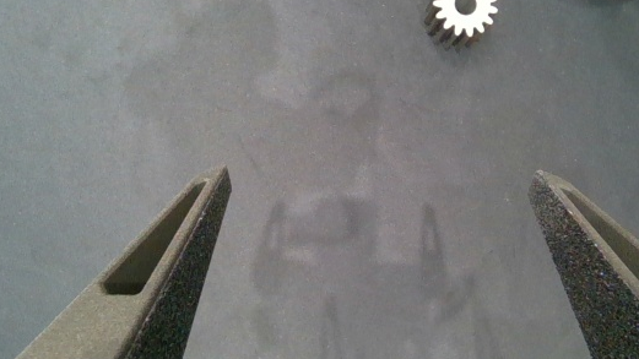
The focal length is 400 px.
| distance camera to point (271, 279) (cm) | 27 |
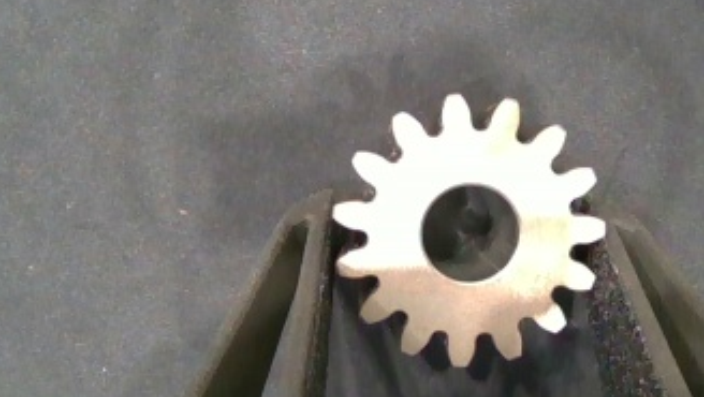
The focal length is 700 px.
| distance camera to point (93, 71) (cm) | 13 |
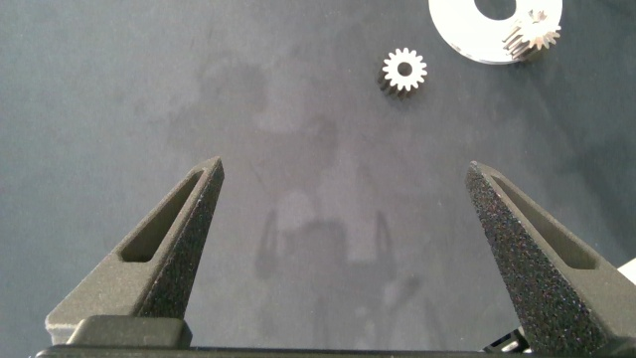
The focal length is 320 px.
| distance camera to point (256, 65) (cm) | 33 |
